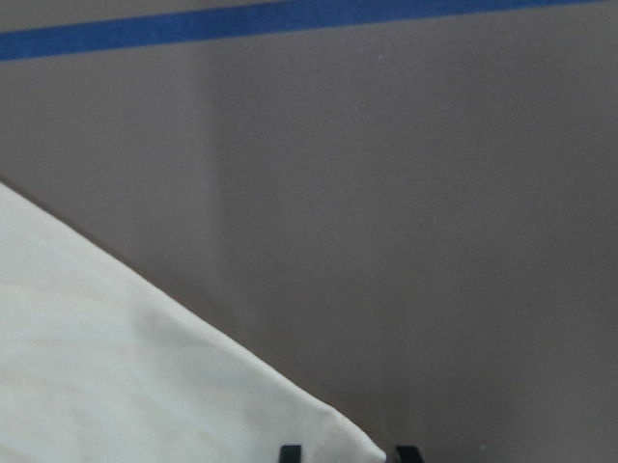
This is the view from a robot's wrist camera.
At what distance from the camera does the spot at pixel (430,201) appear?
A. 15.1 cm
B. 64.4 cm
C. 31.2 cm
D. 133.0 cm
A.

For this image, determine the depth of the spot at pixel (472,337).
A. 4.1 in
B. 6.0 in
B.

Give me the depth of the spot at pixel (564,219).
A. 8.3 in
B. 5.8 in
B.

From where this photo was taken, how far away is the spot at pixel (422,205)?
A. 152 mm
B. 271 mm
A.

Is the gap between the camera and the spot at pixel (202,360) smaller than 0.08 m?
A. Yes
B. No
B.

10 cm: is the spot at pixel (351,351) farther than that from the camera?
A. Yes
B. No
A.

